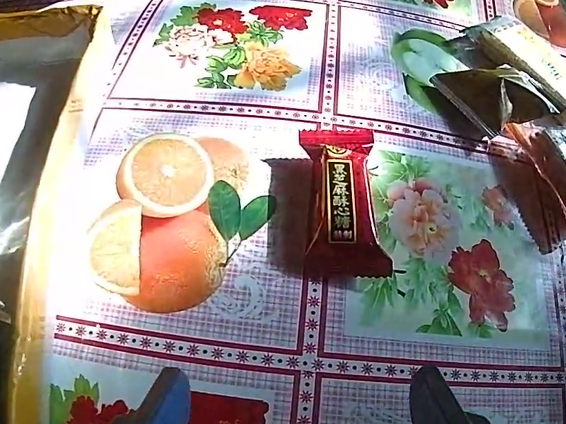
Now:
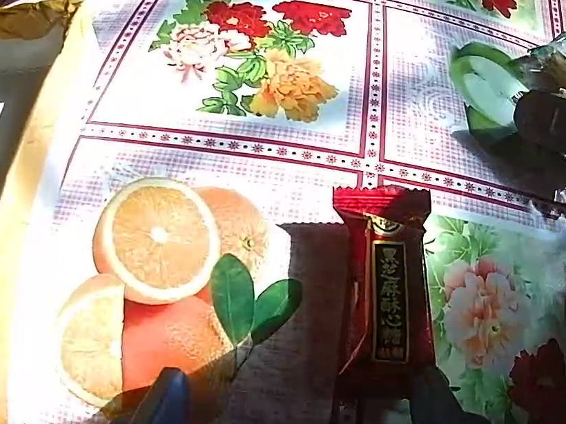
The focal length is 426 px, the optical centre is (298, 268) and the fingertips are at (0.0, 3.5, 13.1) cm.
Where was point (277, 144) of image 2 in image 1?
[255, 107]
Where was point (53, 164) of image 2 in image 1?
[84, 126]
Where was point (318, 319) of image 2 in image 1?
[290, 221]
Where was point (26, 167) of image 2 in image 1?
[69, 120]
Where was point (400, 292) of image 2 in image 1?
[348, 193]
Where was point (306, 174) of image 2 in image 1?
[278, 125]
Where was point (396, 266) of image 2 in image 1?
[344, 176]
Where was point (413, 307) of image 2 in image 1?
[358, 204]
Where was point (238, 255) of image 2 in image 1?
[228, 181]
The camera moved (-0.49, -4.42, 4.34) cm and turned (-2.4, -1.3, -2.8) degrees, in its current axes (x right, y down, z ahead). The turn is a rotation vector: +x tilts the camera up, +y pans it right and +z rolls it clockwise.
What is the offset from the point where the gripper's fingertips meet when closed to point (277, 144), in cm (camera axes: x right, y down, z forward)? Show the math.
Match in image 1: (255, 107)
Lens distortion: too large to triangulate
Estimated depth ≈ 15.9 cm
Right of the camera ≈ -0.8 cm
Down from the camera ≈ -4.8 cm
Offset = (right, down, depth) - fingertips = (-0.8, -4.8, 15.9) - (0.0, 3.5, 13.1) = (-0.8, -8.3, 2.8) cm
Between the fingers? no
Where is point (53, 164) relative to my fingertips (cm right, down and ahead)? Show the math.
Match in image 1: (84, 126)
Lens distortion: too large to triangulate
Estimated depth ≈ 13.6 cm
Right of the camera ≈ -9.1 cm
Down from the camera ≈ -3.9 cm
Offset = (right, down, depth) - fingertips = (-9.1, -3.9, 13.6) - (0.0, 3.5, 13.1) = (-9.1, -7.4, 0.5) cm
Between the fingers? no
